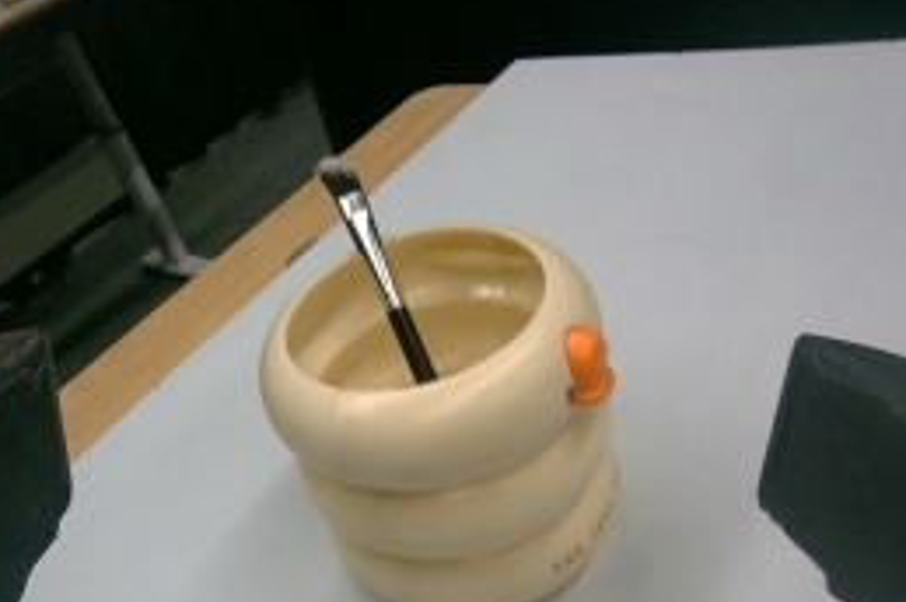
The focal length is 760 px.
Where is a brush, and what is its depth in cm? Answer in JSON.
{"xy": [379, 271], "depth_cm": 24.1}
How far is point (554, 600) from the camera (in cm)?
25.2
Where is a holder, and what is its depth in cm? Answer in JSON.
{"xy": [442, 435], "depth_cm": 19.4}
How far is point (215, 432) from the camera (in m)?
0.37
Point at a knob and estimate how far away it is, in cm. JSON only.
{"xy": [589, 365], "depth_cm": 19.8}
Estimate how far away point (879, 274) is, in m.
0.32
